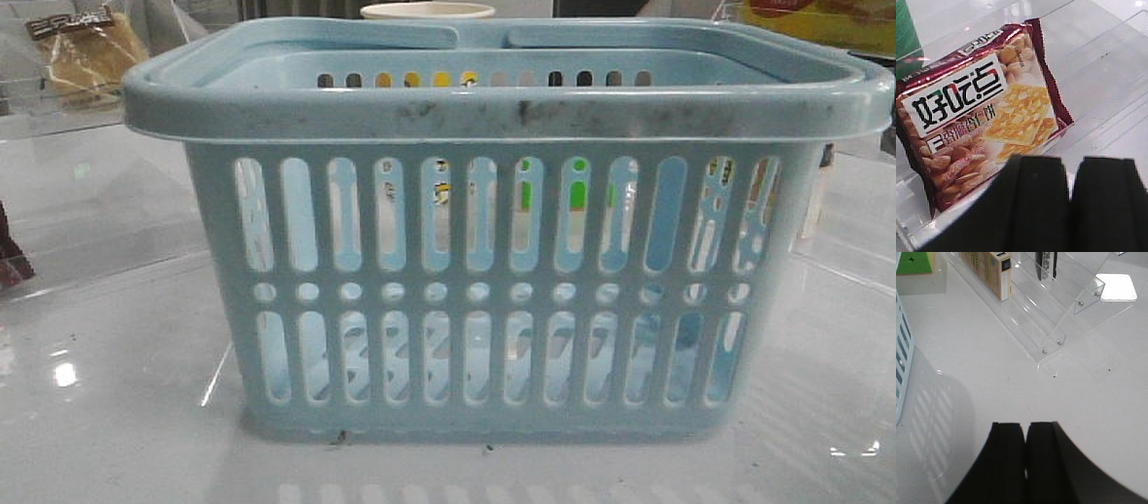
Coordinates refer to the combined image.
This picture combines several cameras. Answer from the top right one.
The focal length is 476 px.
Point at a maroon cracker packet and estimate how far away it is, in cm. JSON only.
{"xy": [980, 109], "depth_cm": 38.2}
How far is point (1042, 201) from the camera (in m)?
0.094
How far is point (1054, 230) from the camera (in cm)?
8.5
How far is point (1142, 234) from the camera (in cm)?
8.6
